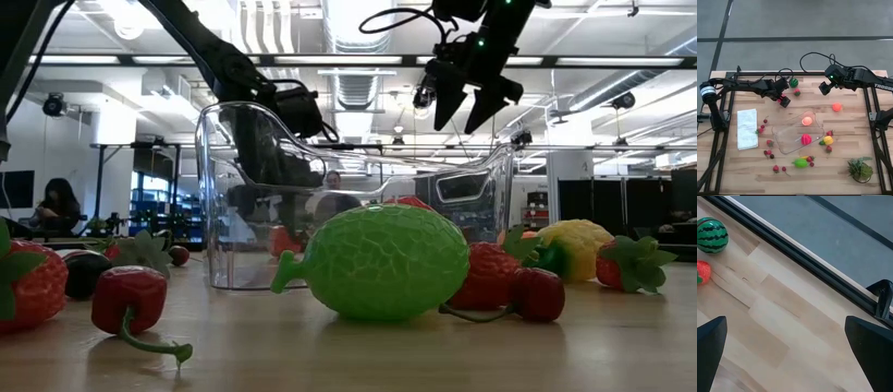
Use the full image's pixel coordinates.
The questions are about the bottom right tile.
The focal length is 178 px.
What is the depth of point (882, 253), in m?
1.472
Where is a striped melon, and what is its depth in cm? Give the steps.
Pixel: (709, 235)
Edges: (702, 250), (717, 220)
Size in pixels = √((717 − 702)² + (250 − 220)²) = 34 px
True size ≈ 5.8 cm
Depth = focal length × true size ÷ size in pixels = 178 × 5.8 ÷ 34 = 30.4 cm
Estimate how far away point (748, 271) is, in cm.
33.8
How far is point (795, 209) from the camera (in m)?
1.519
